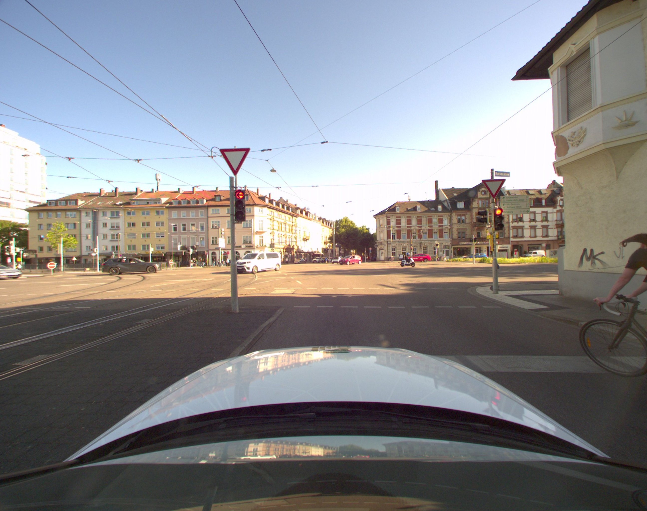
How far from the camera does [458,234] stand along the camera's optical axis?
2252 inches

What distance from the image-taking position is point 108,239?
192 ft

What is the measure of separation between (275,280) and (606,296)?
525 inches

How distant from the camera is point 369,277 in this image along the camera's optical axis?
15711 millimetres

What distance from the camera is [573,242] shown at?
728 cm

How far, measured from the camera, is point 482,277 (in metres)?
14.7

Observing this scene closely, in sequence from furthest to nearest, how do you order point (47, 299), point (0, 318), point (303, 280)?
1. point (303, 280)
2. point (47, 299)
3. point (0, 318)

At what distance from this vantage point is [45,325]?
17.4 feet

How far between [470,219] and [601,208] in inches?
2262

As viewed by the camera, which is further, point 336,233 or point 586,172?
point 336,233

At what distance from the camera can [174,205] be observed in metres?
58.1

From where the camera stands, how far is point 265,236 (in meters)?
59.3

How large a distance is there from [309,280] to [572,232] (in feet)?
36.0

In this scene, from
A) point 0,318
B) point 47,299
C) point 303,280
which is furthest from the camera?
point 303,280

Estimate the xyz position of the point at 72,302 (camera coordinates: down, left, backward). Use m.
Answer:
(1.63, 8.75, -8.28)

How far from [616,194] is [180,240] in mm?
67651

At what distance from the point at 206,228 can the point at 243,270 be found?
142 ft

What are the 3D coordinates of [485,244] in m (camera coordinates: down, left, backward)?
(-2.22, -35.73, -54.99)

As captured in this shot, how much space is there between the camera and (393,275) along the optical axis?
16.6m

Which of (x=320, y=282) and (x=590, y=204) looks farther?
(x=320, y=282)

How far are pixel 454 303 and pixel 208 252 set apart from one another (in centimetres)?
6016

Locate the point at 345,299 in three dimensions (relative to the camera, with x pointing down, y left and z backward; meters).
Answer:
(1.50, -0.58, -8.04)

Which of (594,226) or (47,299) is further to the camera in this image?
(47,299)
